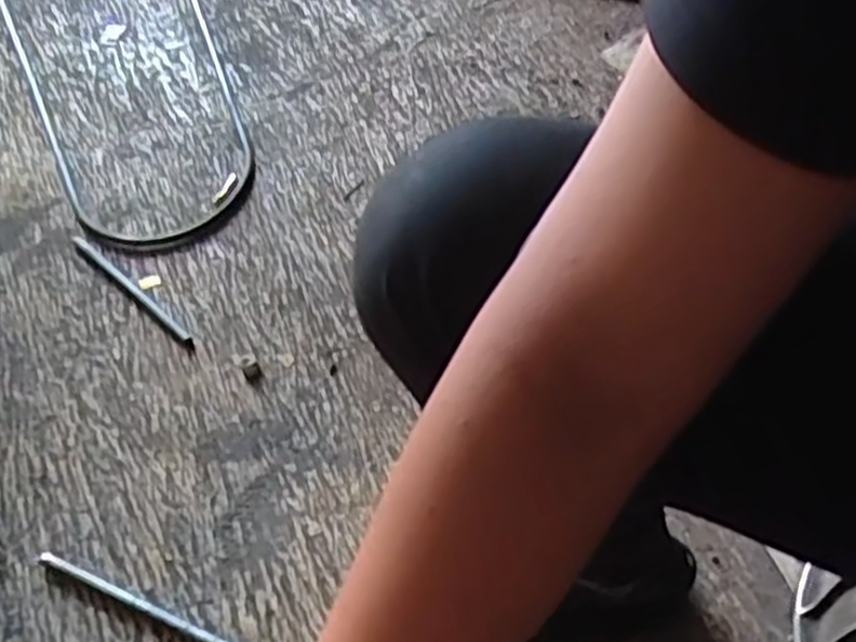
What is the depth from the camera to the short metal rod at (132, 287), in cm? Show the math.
Edge pixels: (72, 237), (193, 345)
Actual size across the line of sight: about 18.8 cm
Apparent size = sqrt((193 - 72)^2 + (345 - 237)^2) = 162 px
Focal length: about 840 px
Distance from the camera = focal length * actual size / apparent size = 840 * 18.8 / 162 = 97.5 cm
